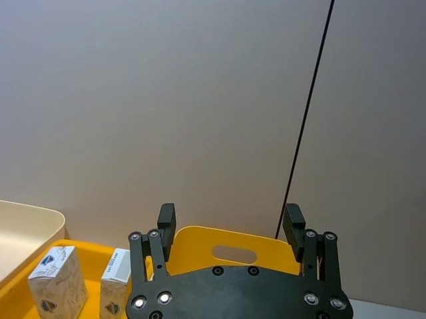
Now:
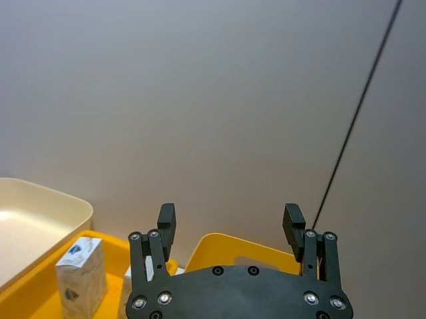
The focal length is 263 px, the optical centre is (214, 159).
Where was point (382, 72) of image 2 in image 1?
[329, 57]
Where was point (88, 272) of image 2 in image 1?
[63, 281]
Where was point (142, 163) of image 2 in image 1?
[110, 165]
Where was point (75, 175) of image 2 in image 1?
[41, 185]
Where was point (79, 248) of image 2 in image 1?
[52, 259]
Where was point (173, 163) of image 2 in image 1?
[141, 163]
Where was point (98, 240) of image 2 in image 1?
[72, 247]
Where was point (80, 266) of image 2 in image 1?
[54, 275]
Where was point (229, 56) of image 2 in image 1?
[184, 51]
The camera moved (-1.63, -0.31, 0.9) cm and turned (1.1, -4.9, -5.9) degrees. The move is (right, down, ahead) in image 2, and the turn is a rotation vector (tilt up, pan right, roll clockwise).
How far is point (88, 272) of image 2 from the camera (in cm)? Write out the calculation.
Match in image 1: (63, 281)
Lens distortion: small
Without the rotation = (63, 281) rotated by (-1.1, 4.9, 5.9) degrees = (79, 267)
Shift in x = 79 - 88 = -9 px, too small to triangulate
Depth by eye ~ 35.3 cm
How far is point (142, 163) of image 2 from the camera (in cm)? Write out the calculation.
Match in image 1: (110, 165)
Lens distortion: small
Without the rotation = (110, 165) rotated by (-1.1, 4.9, 5.9) degrees = (135, 161)
Shift in x = 135 - 142 = -7 px, too small to triangulate
Depth by eye ~ 46.6 cm
